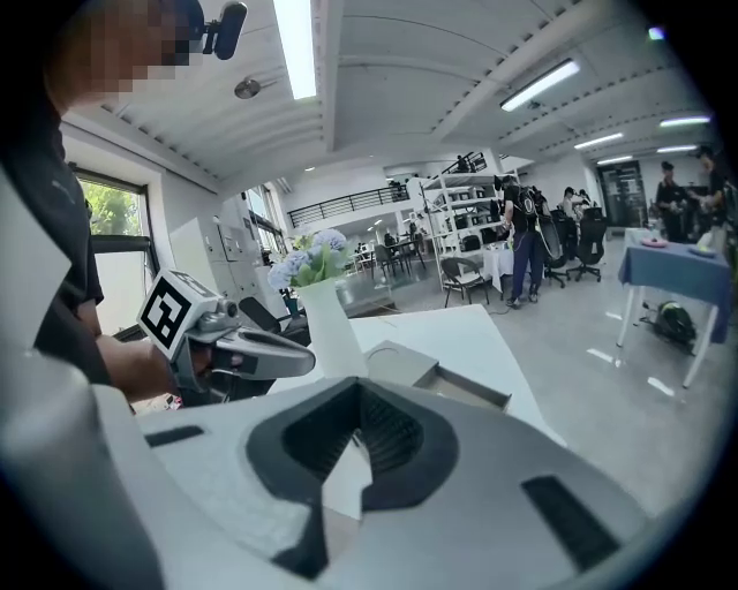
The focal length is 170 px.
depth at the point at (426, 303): 273 cm
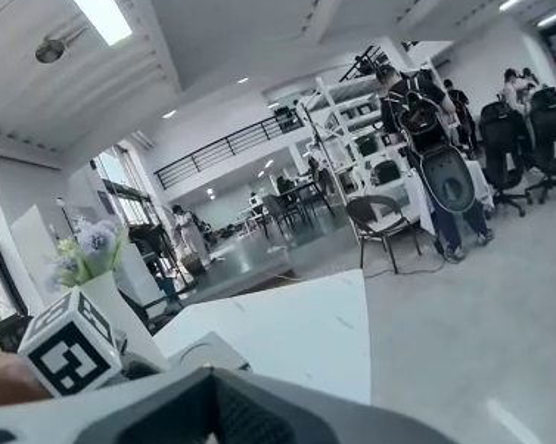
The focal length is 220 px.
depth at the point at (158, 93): 237 cm
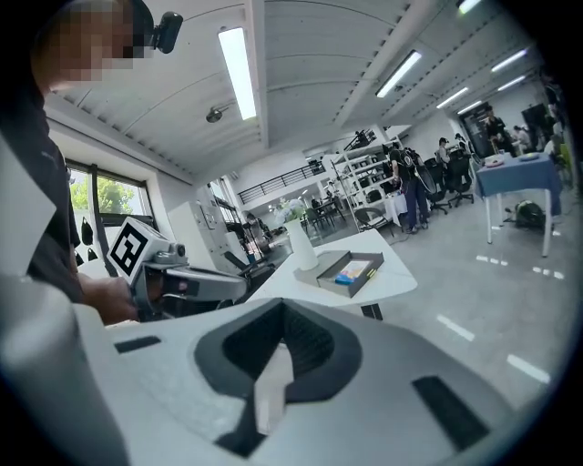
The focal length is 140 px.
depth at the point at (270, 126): 233 cm
